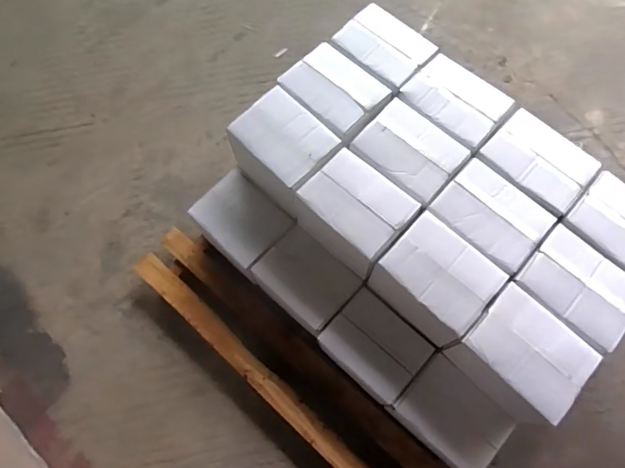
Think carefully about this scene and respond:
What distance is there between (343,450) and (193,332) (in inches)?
20.14

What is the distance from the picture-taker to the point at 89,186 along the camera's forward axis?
5.218 ft

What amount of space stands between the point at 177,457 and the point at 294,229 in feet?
2.28

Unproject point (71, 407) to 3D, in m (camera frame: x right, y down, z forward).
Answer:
(-0.659, 0.475, 1.345)

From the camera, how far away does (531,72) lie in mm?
1737

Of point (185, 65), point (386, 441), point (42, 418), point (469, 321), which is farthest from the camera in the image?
point (185, 65)

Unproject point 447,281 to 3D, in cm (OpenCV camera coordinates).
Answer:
(27.7, 9.7, 101.0)

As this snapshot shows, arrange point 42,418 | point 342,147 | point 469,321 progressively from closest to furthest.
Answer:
point 469,321, point 342,147, point 42,418

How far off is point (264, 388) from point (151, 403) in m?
0.34

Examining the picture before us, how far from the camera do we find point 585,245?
1.04 metres

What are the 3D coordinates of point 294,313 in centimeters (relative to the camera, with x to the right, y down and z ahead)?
(-4.5, 19.3, 119.9)

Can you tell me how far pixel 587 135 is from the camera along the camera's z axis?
168.3 cm

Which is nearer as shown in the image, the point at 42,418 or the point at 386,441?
the point at 386,441

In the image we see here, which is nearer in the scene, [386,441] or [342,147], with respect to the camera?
[342,147]

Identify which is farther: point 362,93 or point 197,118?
point 197,118

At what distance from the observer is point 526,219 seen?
1.05 m

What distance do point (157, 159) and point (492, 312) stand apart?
3.764 feet

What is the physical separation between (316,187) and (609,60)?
1335mm

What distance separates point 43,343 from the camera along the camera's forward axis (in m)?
1.39

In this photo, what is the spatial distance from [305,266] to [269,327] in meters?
0.24

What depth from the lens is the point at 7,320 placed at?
4.496 ft

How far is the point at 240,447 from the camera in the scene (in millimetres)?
1327

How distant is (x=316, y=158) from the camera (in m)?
1.11
